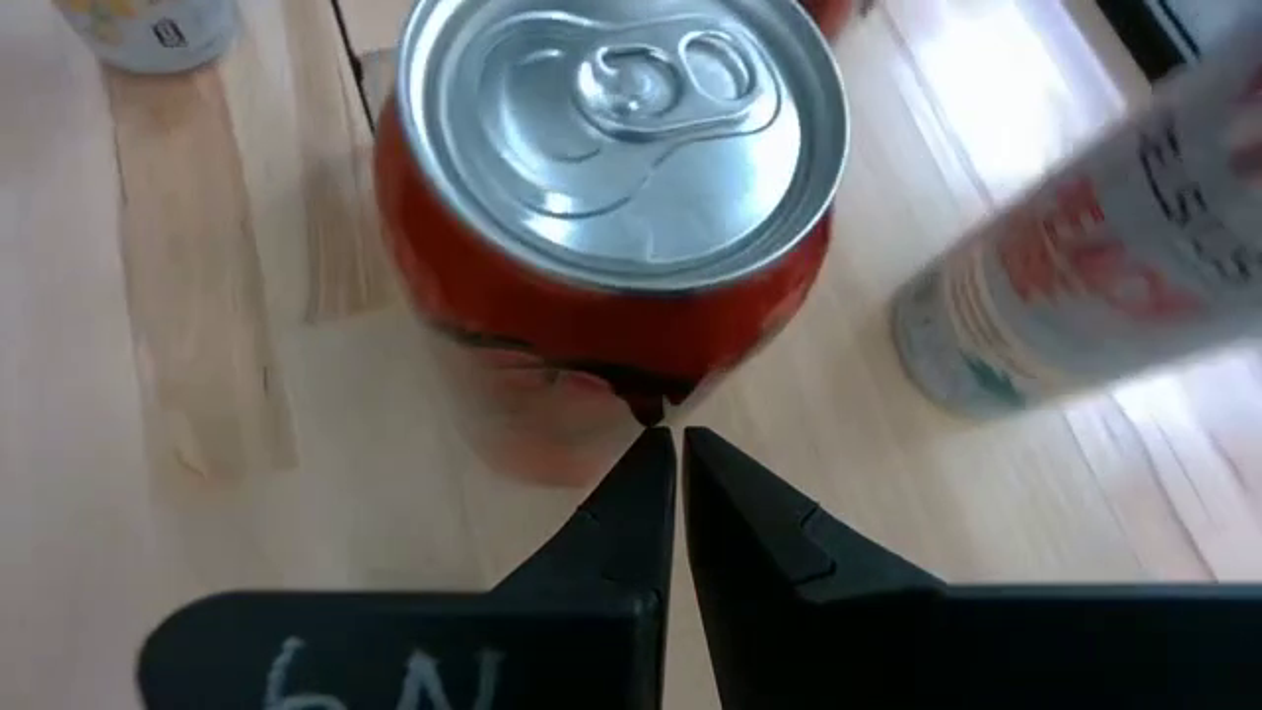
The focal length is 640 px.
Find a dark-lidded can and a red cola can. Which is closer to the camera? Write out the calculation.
Dark-lidded can: at (1101, 284), depth ≈ 13.9 cm
Red cola can: at (612, 135), depth ≈ 9.0 cm
Compare the depths: 9.0 < 13.9
Closer to the camera: red cola can
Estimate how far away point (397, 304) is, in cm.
23.6
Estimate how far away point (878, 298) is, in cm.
21.8
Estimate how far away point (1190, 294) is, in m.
0.127
